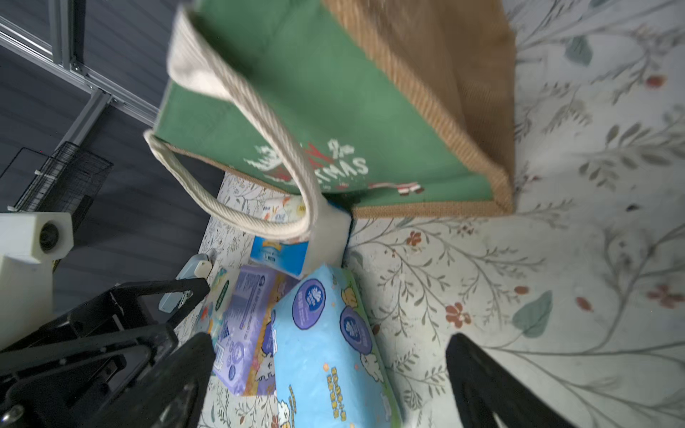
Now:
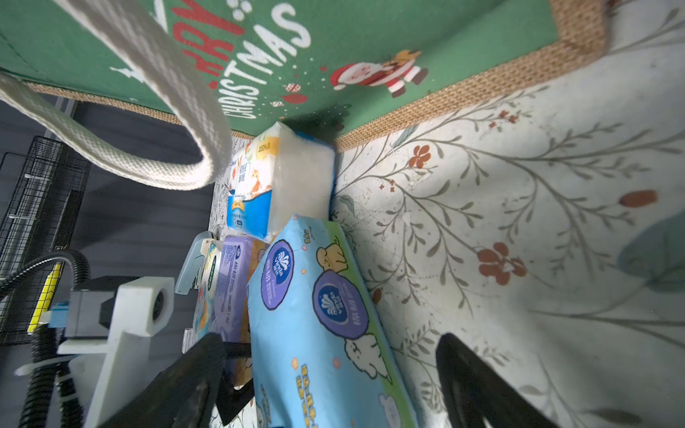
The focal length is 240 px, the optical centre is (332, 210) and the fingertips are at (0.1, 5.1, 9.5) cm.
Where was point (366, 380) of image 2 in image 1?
[373, 381]
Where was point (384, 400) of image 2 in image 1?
[382, 396]
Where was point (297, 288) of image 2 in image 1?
[328, 315]
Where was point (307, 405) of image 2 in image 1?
[335, 393]
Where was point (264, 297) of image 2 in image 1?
[296, 319]
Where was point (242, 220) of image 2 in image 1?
[276, 257]
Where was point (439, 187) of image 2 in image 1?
[425, 261]
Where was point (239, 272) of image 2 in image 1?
[262, 297]
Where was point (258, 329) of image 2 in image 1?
[288, 343]
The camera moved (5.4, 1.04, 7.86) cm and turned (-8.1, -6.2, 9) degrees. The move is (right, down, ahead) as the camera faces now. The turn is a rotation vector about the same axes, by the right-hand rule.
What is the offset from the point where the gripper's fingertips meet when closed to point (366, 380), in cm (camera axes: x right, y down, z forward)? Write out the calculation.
Same point in image 1: (373, 381)
Lens distortion: small
Without the rotation = (373, 381) rotated by (8.1, 6.2, -9) degrees = (418, 329)
Disparity in x = 418 - 366 = 52 px
Pixels from centre = 418 - 332 = 86 px
Depth = (focal length × move right - pixels from centre × move ahead) / disparity = (240 × 5.4 - 86 × 7.86) / 52 = (1296 - 675.96) / 52 = 620.04 / 52 = 11.9 cm
Right of the camera ≈ 1.7 cm
Down from the camera ≈ 7.8 cm
Offset = (right, down, depth) - fingertips = (1.7, 7.8, 11.9) - (0.1, 5.1, 9.5) = (1.6, 2.7, 2.4) cm
Is that point where the fingertips would close? no
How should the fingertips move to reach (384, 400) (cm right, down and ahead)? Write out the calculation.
Same point in image 1: (382, 396)
Lens distortion: small, but non-square pixels can throw off triangulation
Depth by eye ≈ 12.4 cm
Right of the camera ≈ 2.7 cm
Down from the camera ≈ 9.2 cm
Offset = (right, down, depth) - fingertips = (2.7, 9.2, 12.4) - (0.1, 5.1, 9.5) = (2.6, 4.1, 2.9) cm
Is that point where the fingertips would close? no
